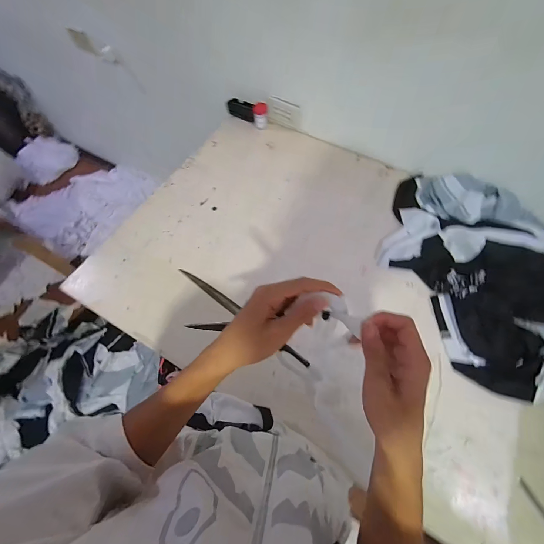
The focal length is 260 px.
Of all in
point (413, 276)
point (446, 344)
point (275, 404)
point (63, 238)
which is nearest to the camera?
point (275, 404)

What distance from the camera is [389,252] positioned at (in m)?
0.68

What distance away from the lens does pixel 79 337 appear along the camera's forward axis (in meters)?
1.34

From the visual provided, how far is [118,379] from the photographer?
1268mm

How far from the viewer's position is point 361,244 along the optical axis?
27.79 inches

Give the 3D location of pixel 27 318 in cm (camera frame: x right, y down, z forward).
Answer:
(-133.2, 25.3, 142.7)

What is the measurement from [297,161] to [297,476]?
0.80 metres

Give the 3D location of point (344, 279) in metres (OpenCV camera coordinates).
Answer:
(0.178, 0.019, 0.645)

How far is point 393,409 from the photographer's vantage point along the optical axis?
0.742 ft

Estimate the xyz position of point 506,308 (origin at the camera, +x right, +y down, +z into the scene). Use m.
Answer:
(0.517, 0.080, 0.578)

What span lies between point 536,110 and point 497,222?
332 millimetres

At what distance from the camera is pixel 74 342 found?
1.33 meters

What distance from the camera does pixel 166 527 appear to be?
0.21m

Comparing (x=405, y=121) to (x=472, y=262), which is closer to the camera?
(x=472, y=262)

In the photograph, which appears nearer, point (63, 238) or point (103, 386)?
point (103, 386)

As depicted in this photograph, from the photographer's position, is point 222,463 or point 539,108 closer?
point 222,463

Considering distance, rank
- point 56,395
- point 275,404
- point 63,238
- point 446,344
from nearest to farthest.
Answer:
point 275,404, point 446,344, point 56,395, point 63,238

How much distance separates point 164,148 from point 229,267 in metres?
1.42

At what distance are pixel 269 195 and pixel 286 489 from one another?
678 millimetres

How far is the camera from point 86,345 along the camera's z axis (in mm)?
1311

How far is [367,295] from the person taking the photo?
0.62 meters

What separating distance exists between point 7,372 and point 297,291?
5.729 feet

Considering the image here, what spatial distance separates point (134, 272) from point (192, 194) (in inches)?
11.01
